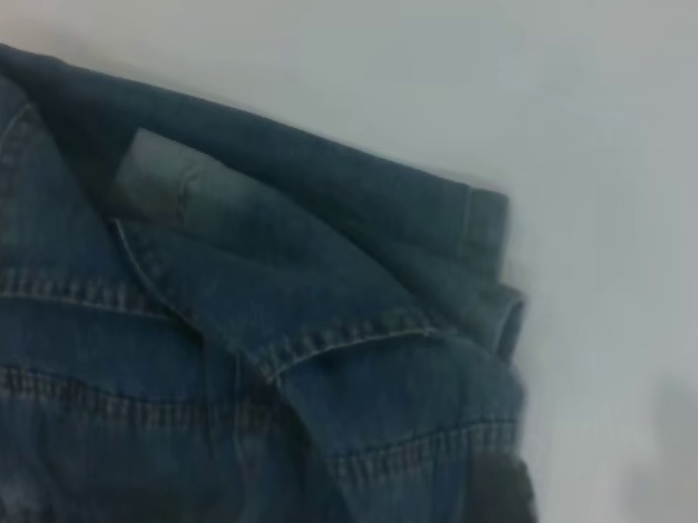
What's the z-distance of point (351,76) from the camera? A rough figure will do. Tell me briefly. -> Roughly 44 centimeters from the viewpoint.
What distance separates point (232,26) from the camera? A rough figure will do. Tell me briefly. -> 46 centimeters.
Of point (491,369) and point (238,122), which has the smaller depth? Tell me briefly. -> Closer: point (491,369)
